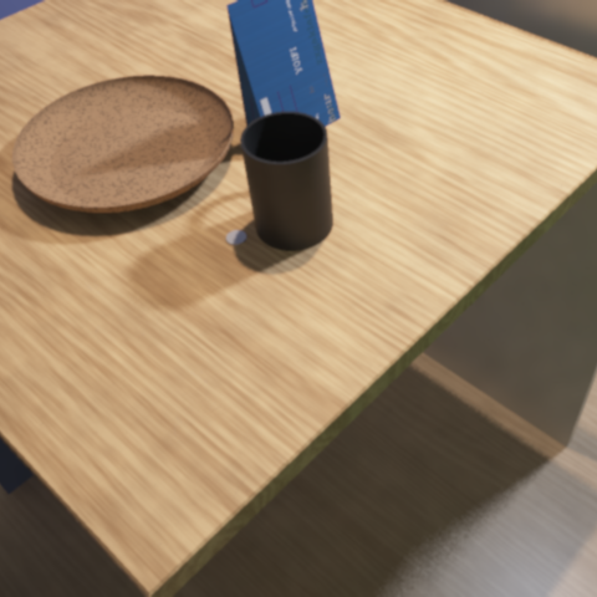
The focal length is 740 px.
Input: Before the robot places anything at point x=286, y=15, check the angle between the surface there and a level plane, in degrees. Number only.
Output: 74
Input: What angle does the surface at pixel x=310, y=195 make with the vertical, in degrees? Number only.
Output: 0
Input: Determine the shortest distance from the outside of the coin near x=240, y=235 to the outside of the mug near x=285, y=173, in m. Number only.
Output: 0.010
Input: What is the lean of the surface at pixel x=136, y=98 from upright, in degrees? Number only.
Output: 64
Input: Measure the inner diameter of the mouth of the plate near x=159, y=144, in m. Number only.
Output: 0.233
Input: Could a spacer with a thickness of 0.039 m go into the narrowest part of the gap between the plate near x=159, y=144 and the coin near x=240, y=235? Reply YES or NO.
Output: YES
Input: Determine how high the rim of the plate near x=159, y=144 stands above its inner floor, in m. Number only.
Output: 0.025
